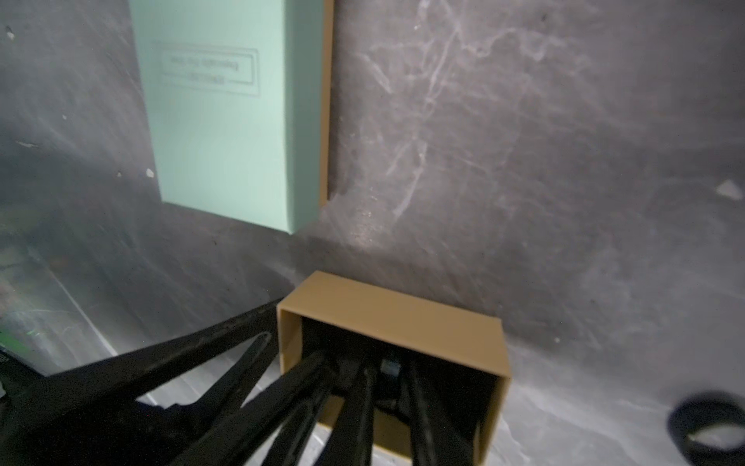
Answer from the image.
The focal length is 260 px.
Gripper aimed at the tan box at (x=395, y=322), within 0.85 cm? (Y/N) N.
